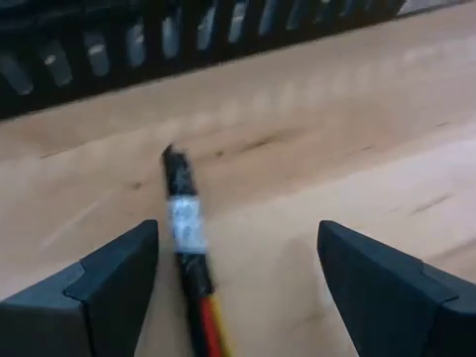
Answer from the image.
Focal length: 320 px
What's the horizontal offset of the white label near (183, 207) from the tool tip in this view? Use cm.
1.9 cm left
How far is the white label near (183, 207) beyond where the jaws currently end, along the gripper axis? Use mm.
9 mm
